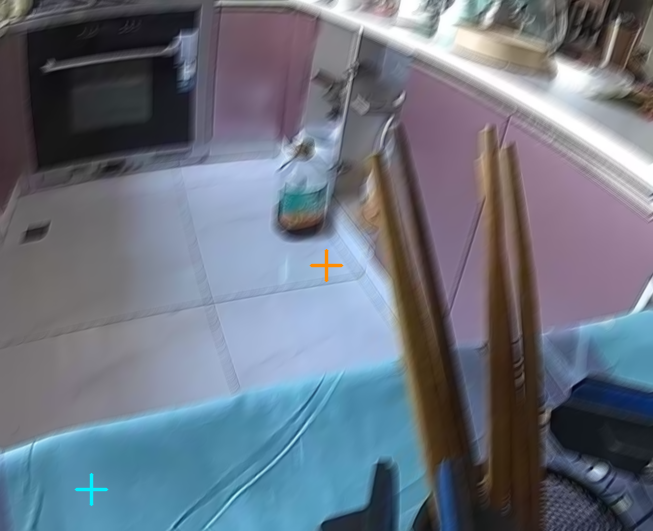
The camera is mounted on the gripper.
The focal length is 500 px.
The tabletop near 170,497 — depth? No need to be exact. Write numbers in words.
Twenty-three centimetres
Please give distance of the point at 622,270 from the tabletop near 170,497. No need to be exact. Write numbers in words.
Seventy centimetres
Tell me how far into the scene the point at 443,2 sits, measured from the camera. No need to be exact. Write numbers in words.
One hundred forty-six centimetres
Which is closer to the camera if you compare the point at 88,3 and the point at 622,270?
The point at 622,270
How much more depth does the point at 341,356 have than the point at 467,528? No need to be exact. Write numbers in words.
One hundred twenty-eight centimetres
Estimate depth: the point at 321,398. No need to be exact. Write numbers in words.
Twenty-nine centimetres
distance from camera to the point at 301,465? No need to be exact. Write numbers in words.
Twenty-six centimetres
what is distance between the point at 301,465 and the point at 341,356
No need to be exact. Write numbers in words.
One hundred twelve centimetres
